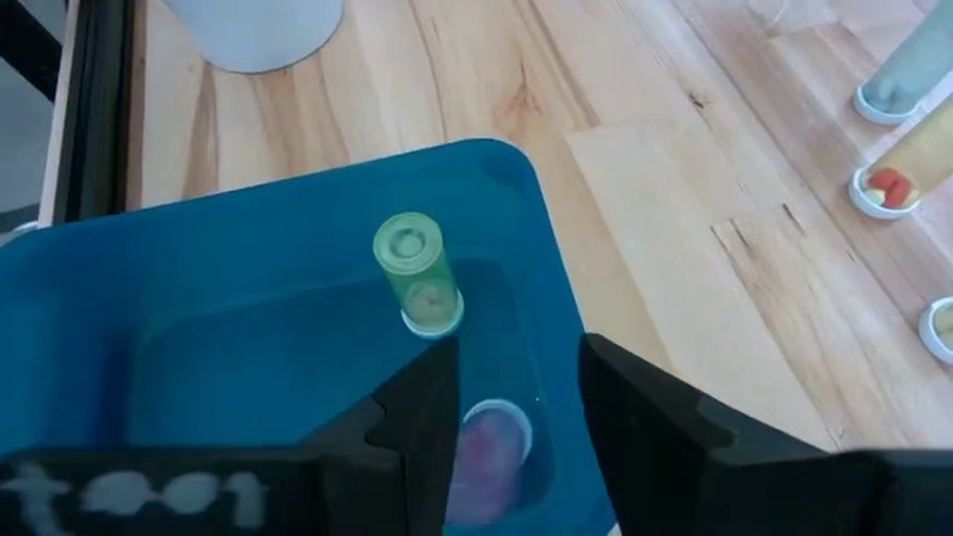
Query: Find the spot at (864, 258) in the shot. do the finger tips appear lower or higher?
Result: lower
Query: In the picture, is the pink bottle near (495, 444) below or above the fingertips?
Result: below
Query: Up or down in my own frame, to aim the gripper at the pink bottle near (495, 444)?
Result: down
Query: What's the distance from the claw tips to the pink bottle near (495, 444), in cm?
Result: 8.6 cm
